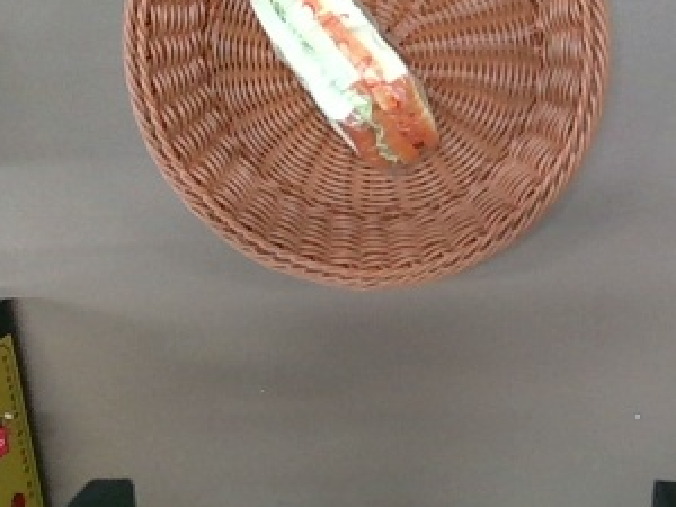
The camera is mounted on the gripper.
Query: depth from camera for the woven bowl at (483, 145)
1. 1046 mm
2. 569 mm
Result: 2
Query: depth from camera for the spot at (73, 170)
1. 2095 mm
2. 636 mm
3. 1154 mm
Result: 2
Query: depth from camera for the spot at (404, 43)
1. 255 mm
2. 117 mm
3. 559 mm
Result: 3
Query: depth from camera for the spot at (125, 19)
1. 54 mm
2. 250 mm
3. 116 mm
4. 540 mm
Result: 4
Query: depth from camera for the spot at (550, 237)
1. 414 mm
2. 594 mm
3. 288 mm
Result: 2
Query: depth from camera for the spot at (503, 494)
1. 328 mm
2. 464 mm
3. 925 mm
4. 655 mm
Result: 4
